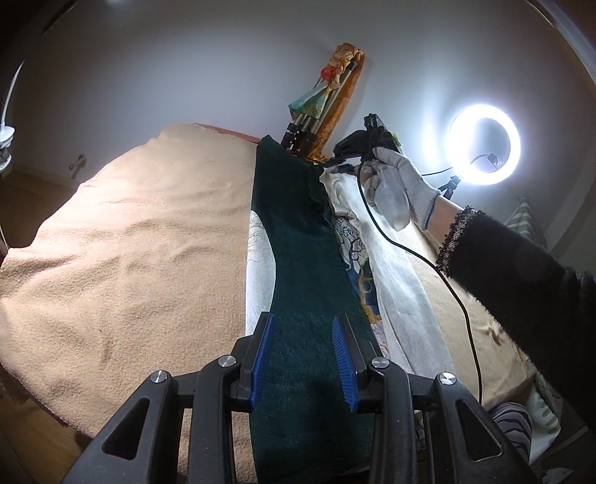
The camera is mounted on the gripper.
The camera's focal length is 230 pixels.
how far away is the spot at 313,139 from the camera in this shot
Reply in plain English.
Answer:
It's roughly 50.3 centimeters from the lens.
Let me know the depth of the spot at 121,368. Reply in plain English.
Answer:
Depth: 9.5 centimeters.
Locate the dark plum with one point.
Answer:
I can't find the dark plum in this picture.
